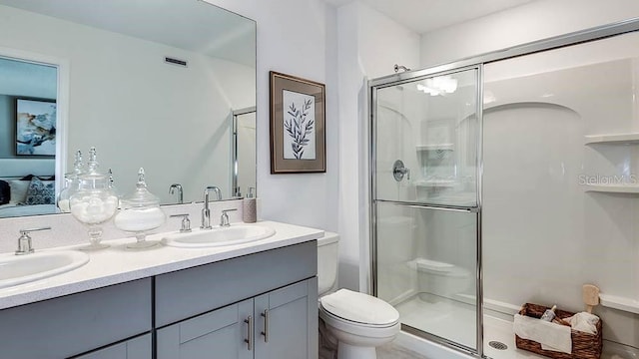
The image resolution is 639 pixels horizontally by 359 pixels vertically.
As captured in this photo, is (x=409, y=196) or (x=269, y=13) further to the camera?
(x=409, y=196)

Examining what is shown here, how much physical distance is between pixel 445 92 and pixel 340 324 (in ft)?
5.36

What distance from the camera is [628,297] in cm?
209

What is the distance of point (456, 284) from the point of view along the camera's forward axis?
2492 mm

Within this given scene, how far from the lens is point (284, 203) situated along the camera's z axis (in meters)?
2.19

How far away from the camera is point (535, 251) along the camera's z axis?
2.51 metres

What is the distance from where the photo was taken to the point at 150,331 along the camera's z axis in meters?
1.06

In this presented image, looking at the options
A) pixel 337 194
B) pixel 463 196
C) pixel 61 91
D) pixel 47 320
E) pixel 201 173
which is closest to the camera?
pixel 47 320

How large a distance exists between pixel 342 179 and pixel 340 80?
0.75 metres

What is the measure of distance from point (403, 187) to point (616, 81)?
57.4 inches

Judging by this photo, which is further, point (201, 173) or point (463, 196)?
point (463, 196)

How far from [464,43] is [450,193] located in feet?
4.47

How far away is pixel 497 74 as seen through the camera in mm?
2631

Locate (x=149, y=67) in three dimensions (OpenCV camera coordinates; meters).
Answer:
(-0.81, -0.53, 1.60)

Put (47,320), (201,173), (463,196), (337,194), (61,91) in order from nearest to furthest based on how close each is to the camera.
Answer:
(47,320)
(61,91)
(201,173)
(463,196)
(337,194)

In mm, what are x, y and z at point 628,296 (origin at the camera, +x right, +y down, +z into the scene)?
(1911, 726, 2088)

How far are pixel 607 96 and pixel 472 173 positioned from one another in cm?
101

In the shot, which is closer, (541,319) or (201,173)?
(201,173)

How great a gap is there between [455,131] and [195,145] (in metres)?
1.67

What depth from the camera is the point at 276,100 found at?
2104mm

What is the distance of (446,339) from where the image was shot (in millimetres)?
2180

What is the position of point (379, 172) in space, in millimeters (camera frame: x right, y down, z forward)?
(452, -56, 2525)

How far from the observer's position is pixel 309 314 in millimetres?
1573
